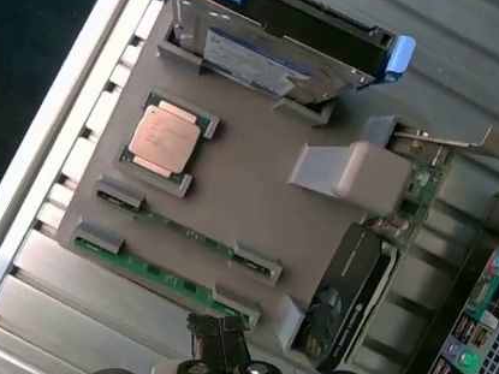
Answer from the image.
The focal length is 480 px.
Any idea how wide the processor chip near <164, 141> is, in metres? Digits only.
0.043

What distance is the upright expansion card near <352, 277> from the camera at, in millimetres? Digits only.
294

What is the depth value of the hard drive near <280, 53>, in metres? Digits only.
0.230

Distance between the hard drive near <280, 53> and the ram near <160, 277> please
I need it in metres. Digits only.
0.186

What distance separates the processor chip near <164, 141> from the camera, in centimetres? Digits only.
34.0

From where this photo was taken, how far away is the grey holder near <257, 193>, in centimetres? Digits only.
35.4

